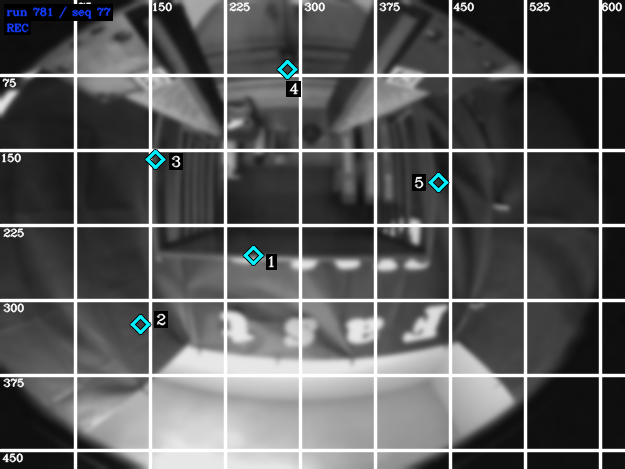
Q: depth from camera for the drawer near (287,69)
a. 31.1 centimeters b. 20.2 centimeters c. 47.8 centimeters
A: a
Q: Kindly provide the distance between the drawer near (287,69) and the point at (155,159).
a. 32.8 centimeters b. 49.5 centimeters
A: a
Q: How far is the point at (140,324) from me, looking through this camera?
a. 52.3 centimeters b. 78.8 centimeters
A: b
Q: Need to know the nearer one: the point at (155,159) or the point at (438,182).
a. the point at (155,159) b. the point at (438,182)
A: a
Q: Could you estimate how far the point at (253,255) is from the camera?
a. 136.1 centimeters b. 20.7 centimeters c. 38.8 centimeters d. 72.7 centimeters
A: c
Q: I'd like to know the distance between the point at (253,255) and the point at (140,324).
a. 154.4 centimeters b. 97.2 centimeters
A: b
